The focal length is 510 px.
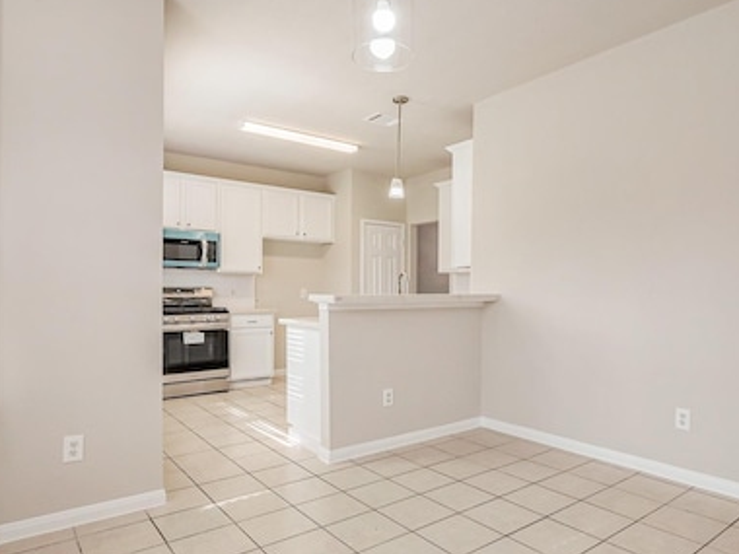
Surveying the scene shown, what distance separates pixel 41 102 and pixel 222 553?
216 cm

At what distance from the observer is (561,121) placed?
3.56 metres

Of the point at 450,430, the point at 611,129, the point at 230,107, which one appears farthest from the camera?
the point at 230,107

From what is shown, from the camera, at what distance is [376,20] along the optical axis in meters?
1.78

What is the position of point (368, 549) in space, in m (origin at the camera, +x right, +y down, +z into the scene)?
(0.00, 1.18, 2.17)

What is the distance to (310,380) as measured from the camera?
356 cm

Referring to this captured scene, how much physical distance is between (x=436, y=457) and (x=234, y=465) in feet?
4.29

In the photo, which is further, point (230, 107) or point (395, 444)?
point (230, 107)

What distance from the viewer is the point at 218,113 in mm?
4771

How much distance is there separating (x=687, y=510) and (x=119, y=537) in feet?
9.04

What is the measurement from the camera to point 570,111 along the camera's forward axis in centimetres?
350

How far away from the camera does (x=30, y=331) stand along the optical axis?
7.91 ft

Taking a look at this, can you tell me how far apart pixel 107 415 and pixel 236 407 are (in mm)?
2412

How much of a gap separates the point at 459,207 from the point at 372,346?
1.79 metres

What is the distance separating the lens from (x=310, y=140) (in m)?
5.45

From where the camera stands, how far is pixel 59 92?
250 centimetres

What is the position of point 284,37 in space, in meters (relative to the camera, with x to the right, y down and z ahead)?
(-0.51, -1.50, 3.31)

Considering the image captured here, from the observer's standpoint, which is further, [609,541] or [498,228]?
[498,228]

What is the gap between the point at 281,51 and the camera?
11.5 feet

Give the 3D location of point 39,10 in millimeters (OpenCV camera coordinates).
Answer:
(-1485, -1208, 2491)

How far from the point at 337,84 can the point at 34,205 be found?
91.6 inches

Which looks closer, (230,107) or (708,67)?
(708,67)

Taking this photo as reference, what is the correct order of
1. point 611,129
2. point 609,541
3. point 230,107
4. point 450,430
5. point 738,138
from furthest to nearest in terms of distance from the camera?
point 230,107
point 450,430
point 611,129
point 738,138
point 609,541
